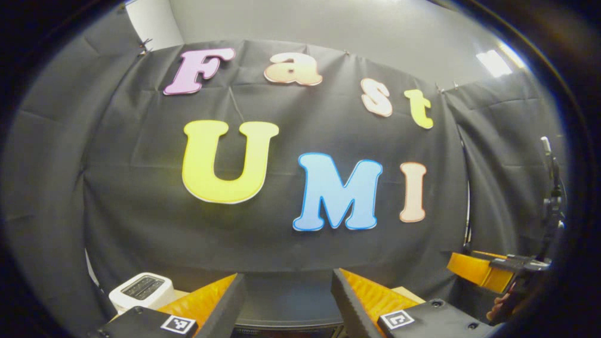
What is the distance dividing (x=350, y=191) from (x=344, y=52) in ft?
2.746

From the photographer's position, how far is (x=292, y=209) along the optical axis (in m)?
0.655

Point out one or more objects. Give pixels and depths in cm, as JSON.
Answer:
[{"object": "oven", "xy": [284, 323], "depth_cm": 27.4}, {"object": "white toaster", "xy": [141, 291], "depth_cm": 27.4}]

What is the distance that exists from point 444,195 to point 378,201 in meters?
0.456

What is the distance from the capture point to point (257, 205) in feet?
2.070

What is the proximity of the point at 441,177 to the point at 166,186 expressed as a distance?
4.132 feet

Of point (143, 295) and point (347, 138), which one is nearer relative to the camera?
point (143, 295)

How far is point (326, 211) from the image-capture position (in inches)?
26.74

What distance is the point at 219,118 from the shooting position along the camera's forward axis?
66.4cm

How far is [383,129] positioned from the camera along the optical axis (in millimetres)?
791

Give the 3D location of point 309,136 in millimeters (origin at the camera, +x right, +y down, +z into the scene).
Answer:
(35, -143, 719)

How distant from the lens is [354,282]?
10.8 centimetres

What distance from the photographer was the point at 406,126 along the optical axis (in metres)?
0.824

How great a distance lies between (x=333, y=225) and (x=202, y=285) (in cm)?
59.0

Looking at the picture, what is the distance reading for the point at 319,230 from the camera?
659 millimetres

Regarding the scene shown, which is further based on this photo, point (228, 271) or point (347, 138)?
point (347, 138)

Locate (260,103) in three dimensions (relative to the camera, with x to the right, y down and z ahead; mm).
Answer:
(-152, -300, 709)

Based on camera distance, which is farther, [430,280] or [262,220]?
[430,280]
